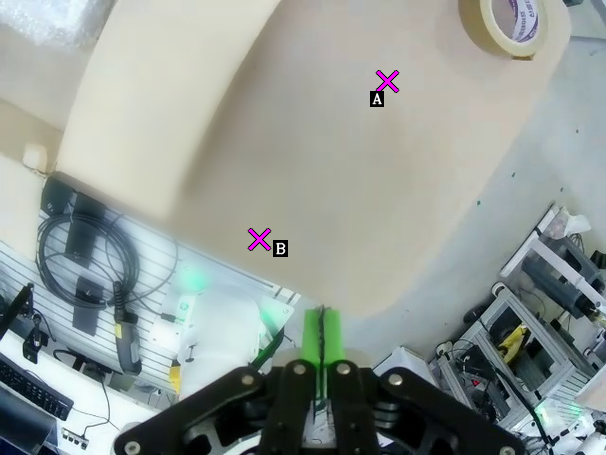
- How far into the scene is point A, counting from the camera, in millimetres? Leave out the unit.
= 355
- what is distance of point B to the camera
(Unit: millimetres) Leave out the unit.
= 432
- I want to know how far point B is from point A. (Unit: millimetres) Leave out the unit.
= 251
